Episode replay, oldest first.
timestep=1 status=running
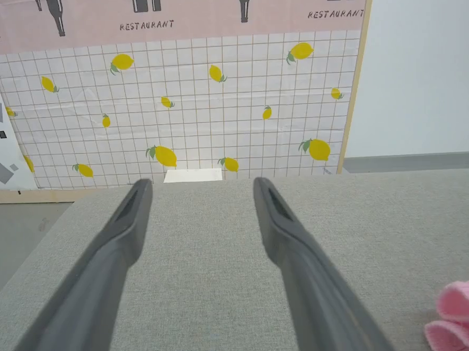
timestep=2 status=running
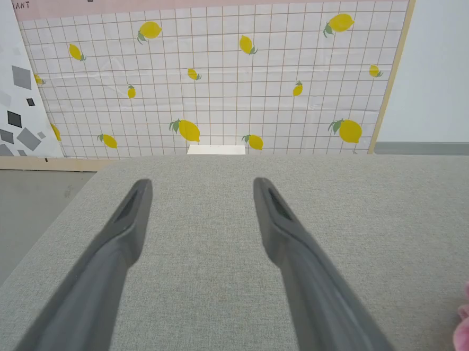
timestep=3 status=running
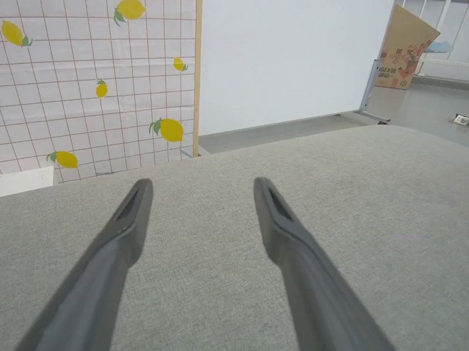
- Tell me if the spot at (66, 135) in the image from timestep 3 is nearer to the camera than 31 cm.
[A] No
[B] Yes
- A
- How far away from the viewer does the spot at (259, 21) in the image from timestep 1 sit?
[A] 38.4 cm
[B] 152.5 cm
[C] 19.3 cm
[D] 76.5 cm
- D
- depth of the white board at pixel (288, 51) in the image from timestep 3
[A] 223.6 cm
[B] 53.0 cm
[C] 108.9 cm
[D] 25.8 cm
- C
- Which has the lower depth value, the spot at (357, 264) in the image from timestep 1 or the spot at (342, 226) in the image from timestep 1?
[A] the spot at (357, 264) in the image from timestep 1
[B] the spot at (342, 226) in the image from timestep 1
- A
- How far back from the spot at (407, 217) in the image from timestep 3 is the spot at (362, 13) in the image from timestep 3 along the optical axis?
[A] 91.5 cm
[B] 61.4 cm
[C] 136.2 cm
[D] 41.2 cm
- A
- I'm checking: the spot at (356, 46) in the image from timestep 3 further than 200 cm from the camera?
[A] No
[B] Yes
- A
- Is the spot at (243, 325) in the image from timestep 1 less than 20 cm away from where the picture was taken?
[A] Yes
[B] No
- B
